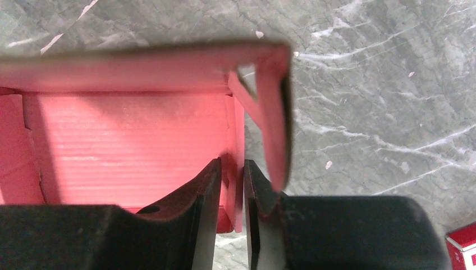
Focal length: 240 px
Question: When the paper box at (119, 119) is dragged toward the photo's centre, which side of it trails, right or left?
Answer: Left

Question: After flipping this image so left swaps with right, is the small red-and-white carton at (461, 237) on the left or right?
Answer: Left

